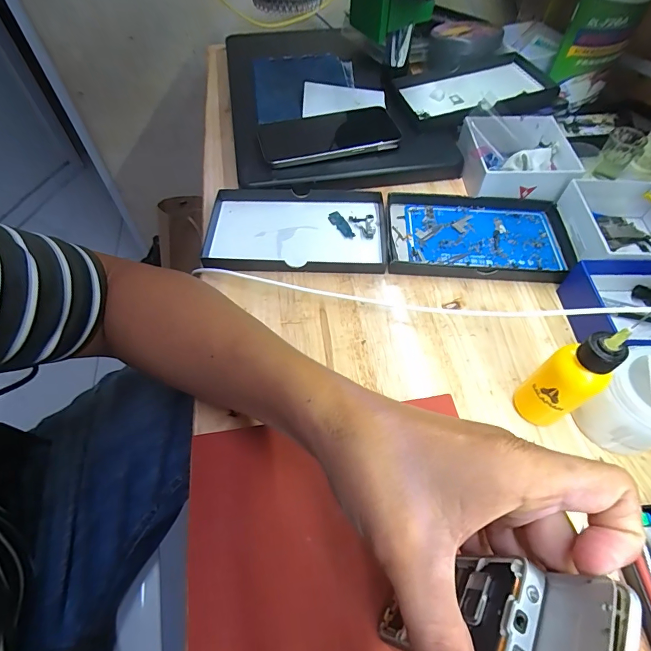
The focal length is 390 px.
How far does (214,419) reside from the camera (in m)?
0.299

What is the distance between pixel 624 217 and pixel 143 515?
61.4 cm

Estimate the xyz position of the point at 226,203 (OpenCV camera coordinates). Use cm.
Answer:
(-10.9, -13.4, 43.2)

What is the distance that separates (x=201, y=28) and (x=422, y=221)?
0.663 m

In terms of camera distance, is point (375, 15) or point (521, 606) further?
point (375, 15)

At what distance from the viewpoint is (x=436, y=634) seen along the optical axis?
13.6 centimetres

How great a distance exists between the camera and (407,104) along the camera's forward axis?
509 mm

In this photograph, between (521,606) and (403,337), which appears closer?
(521,606)

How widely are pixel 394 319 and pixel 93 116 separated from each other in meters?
0.961

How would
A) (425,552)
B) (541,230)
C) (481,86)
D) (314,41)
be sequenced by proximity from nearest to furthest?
1. (425,552)
2. (541,230)
3. (481,86)
4. (314,41)

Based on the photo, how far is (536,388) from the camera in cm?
27.0

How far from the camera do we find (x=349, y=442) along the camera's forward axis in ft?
0.550

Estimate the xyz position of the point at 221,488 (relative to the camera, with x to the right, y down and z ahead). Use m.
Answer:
(-0.070, 0.110, 0.265)

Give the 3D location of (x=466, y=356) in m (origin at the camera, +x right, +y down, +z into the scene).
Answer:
(0.117, 0.026, 0.326)

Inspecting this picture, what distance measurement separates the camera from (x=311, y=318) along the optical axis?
1.144ft

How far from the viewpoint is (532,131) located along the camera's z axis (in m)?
0.455

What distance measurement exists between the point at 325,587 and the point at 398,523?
0.123 meters

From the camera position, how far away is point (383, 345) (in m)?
0.333

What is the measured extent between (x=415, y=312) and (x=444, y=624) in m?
0.240

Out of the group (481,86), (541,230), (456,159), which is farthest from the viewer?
(481,86)

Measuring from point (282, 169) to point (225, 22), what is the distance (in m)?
0.425

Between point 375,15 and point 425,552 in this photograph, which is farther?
point 375,15

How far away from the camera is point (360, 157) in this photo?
439 millimetres
